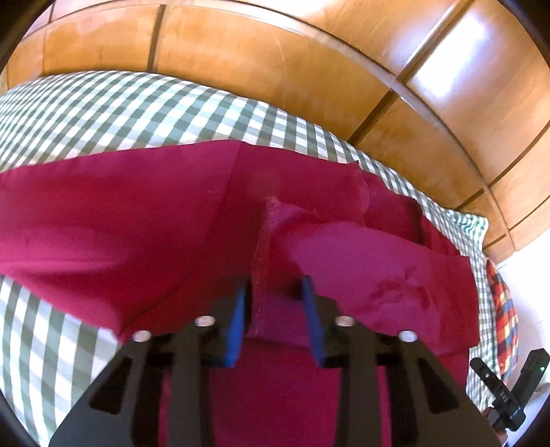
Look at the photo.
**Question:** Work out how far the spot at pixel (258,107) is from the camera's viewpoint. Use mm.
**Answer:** 239

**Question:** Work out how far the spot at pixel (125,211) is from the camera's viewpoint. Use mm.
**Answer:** 112

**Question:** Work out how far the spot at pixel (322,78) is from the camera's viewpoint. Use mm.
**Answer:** 241

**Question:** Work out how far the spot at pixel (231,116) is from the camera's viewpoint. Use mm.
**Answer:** 211

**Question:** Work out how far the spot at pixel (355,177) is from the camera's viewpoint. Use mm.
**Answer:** 191

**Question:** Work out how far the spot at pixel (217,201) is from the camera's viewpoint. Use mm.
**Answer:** 136

